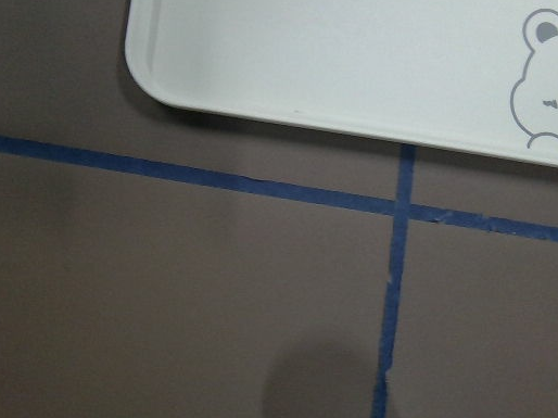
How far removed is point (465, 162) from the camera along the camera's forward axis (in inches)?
13.09

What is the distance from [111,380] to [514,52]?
1.093 ft

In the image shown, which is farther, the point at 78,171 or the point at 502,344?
the point at 502,344

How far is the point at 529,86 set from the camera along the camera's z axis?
13.43 inches

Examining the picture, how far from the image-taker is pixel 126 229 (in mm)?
305

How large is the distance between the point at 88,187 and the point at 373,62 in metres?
0.197

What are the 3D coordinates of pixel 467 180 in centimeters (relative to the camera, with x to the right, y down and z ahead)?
(12.3, -1.8, 33.1)

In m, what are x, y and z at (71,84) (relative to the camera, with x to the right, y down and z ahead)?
(-0.127, -0.076, 0.308)

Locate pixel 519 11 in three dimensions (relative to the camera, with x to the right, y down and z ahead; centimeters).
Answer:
(16.3, -13.4, 34.5)

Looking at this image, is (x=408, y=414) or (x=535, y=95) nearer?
(x=408, y=414)

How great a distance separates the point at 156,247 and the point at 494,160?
0.225 meters

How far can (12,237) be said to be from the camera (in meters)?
0.297

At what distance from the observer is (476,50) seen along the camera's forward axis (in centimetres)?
33.9

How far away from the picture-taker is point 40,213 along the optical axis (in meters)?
0.300

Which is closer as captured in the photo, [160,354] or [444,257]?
[160,354]

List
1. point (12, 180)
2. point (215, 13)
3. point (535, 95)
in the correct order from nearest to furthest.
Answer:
point (12, 180), point (215, 13), point (535, 95)

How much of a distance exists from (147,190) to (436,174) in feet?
0.606

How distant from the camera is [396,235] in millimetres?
323

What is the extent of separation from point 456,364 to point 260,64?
0.747 ft

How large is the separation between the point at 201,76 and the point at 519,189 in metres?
0.219

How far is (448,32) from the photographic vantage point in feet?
1.108

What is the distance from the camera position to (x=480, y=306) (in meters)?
0.326

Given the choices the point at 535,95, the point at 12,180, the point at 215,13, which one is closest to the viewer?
the point at 12,180
